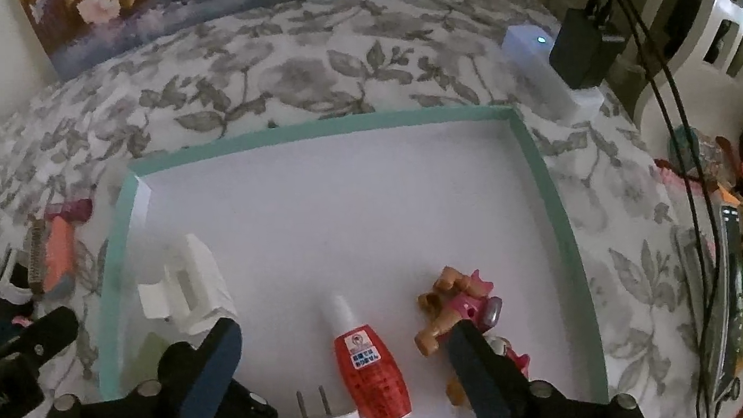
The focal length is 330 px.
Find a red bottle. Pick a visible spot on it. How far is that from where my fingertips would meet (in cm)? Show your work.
Where the fingertips would meet: at (344, 323), depth ≈ 12.9 cm
Red bottle: at (372, 366), depth ≈ 15.0 cm
Ahead = object depth - fingertip depth = 15.0 - 12.9 = 2.1 cm
Right of the fingertips ≈ 1.4 cm
Down from the fingertips ≈ 2.8 cm
Straight-line distance = sqrt(ahead^2 + right^2 + down^2) = sqrt(2.1^2 + 1.4^2 + 2.8^2) = 3.8 cm
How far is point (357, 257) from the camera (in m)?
0.196
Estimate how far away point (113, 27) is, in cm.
32.0
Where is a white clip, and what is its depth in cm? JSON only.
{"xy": [190, 284], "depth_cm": 16.8}
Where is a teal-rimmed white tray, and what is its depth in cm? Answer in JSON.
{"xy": [336, 121], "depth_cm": 20.7}
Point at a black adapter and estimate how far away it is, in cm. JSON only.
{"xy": [583, 45], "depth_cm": 17.2}
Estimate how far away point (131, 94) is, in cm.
29.9
